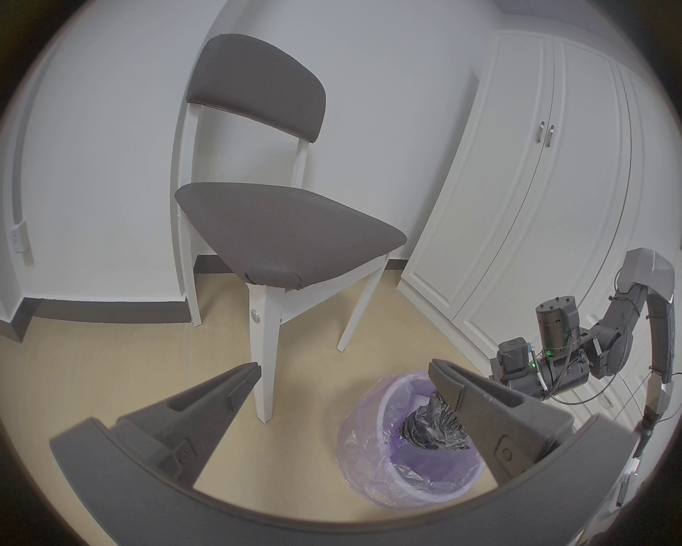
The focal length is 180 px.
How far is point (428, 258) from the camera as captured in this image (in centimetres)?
92.1

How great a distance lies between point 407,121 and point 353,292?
3.053 ft

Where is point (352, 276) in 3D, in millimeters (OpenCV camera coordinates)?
(20, 3, 309)

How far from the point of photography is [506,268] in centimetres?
59.9

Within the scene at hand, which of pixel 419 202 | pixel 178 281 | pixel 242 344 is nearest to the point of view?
pixel 178 281

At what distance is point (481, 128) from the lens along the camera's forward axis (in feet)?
1.938

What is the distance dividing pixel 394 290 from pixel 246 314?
2.723 ft

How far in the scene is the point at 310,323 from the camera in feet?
2.220

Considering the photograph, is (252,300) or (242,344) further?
(242,344)

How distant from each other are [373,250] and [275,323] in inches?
6.10

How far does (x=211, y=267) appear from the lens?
0.695 m

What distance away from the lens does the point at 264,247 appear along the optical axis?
6.05 inches

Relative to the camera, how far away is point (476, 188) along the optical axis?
0.675 metres

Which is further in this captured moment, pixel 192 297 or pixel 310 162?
pixel 310 162

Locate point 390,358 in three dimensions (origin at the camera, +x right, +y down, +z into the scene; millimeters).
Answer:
(185, 312, 640)

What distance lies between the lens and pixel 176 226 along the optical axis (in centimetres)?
35.5

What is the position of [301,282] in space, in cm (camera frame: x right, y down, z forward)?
(-3.1, 0.6, 14.4)

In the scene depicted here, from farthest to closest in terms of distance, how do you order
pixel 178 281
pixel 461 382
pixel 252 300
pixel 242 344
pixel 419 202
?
pixel 419 202, pixel 242 344, pixel 178 281, pixel 252 300, pixel 461 382

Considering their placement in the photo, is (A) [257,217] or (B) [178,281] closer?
(A) [257,217]

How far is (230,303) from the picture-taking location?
62.2 cm

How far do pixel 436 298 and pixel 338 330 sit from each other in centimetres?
54.8

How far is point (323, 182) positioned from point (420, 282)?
71.3cm

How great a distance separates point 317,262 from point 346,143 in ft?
2.501
